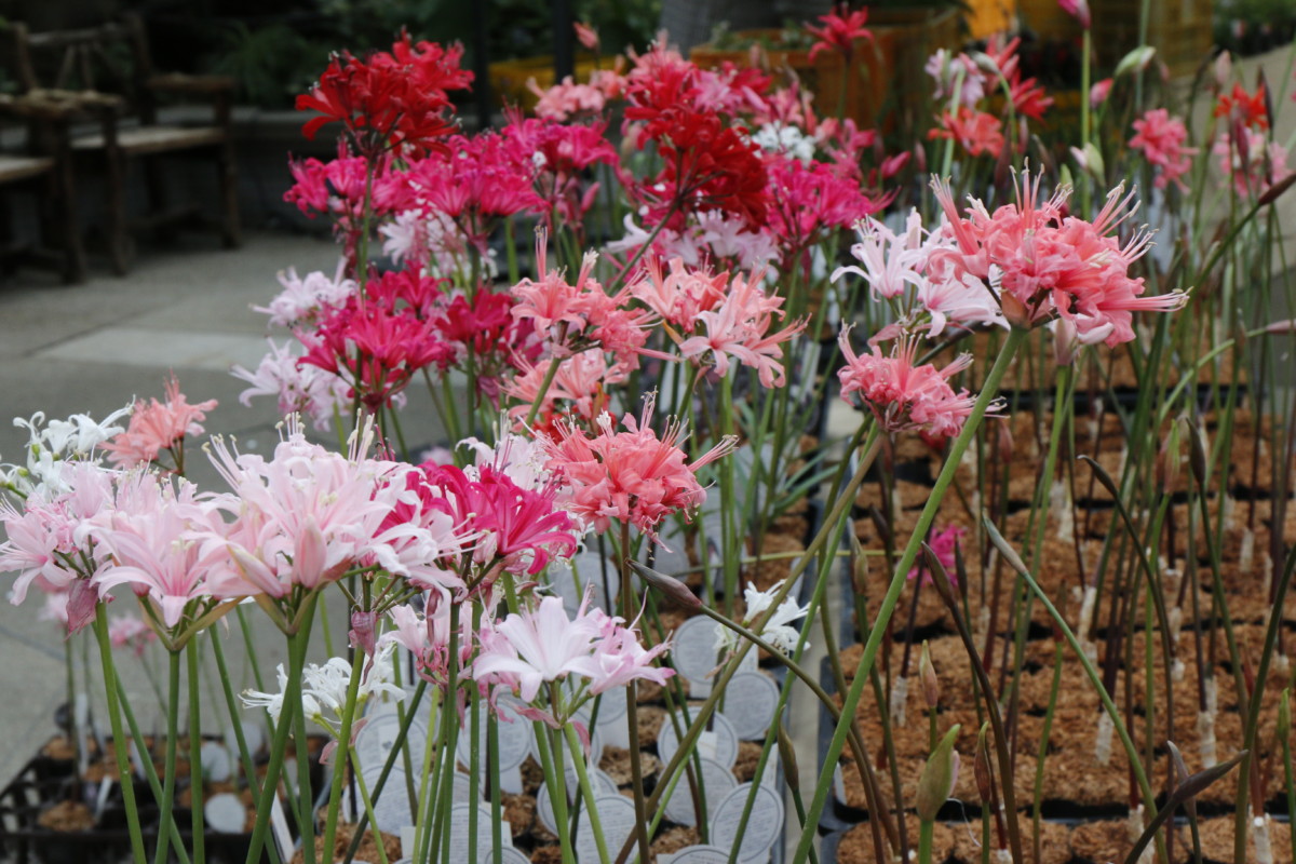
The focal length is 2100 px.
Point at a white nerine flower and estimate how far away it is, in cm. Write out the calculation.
Location: (331, 688)
Edges: (245, 705), (394, 671)
Size in the image = √((394 - 245)² + (705 - 671)²) = 153 px
Physical size ≈ 10.0 cm
Depth = focal length × physical size / size in the image = 2100 × 10.0 / 153 = 137.3 cm
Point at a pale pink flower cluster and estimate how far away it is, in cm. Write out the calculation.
Location: (563, 650)
Edges: (482, 650), (661, 653)
Size in the image = √((661 - 482)² + (653 - 650)²) = 179 px
Physical size ≈ 9.4 cm
Depth = focal length × physical size / size in the image = 2100 × 9.4 / 179 = 110.3 cm
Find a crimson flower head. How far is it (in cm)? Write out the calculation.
Location: (388, 96)
Edges: (297, 109), (472, 78)
Size in the image = √((472 - 297)² + (109 - 78)²) = 178 px
Physical size ≈ 13.3 cm
Depth = focal length × physical size / size in the image = 2100 × 13.3 / 178 = 156.9 cm
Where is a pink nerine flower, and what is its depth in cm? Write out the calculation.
Location: (1054, 261)
Edges: (937, 200), (1175, 309)
Size in the image = √((1175 - 937)² + (309 - 200)²) = 262 px
Physical size ≈ 14.2 cm
Depth = focal length × physical size / size in the image = 2100 × 14.2 / 262 = 113.8 cm
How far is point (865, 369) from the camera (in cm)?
124.1
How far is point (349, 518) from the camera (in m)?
1.034
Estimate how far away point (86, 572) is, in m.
1.150
